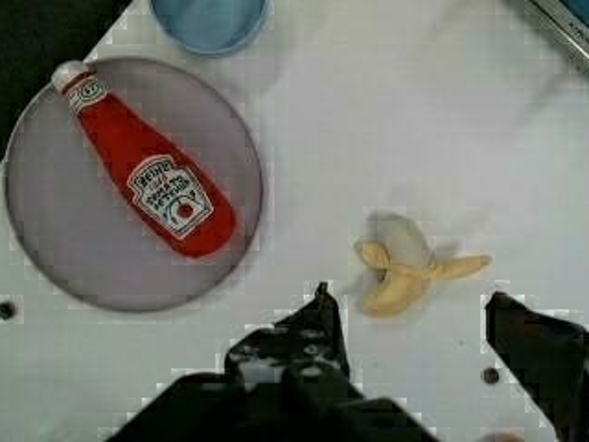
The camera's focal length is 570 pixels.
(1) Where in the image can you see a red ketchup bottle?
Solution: x=142, y=172
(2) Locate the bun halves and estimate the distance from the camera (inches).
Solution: I can't tell, because I don't see any bun halves.
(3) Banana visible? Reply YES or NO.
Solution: YES
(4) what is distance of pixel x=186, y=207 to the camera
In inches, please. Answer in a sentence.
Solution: The image puts pixel x=186, y=207 at a depth of 20 inches.
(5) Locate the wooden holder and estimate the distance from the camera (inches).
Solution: I can't see the wooden holder here.
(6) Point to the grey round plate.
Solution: x=61, y=249
